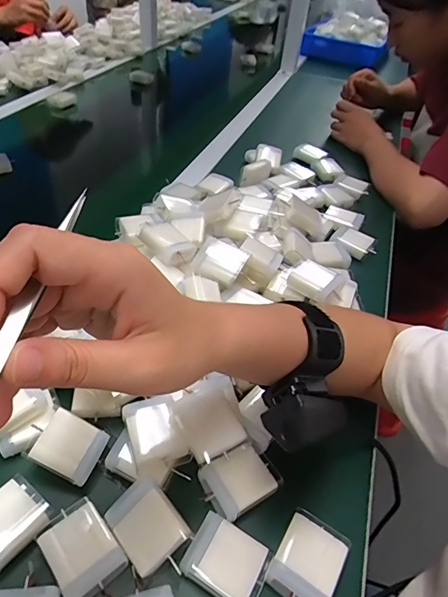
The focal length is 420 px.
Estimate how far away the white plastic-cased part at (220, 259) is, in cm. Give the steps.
Endpoints: (198, 251), (239, 274)
Actual size: about 4.8 cm
Size in pixels = sqrt((239 - 198)^2 + (274 - 251)^2) = 47 px
Depth = focal length * actual size / size in pixels = 420 * 4.8 / 47 = 42.9 cm
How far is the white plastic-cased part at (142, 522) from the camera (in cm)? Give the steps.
Endpoints: (122, 493), (169, 556)
Actual size: about 5.3 cm
Size in pixels = sqrt((169 - 122)^2 + (556 - 493)^2) = 79 px
Depth = focal length * actual size / size in pixels = 420 * 5.3 / 79 = 28.2 cm
